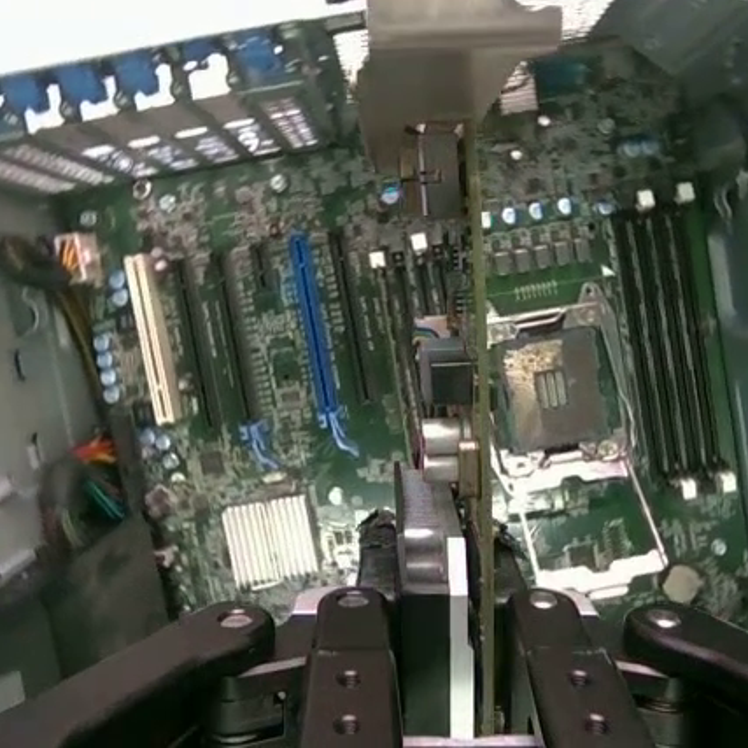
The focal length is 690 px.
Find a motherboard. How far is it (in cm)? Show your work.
Position in the image: (275, 293)
Edges: (139, 444), (715, 325)
Apparent span = sqrt((715 - 139)^2 + (444 - 325)^2) = 588 px
Physical span: about 30.4 cm
Distance from the camera = focal length * physical span / apparent span = 690 * 30.4 / 588 = 35.7 cm
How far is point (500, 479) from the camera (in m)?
0.357
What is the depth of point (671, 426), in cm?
35.5
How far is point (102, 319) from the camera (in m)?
0.357
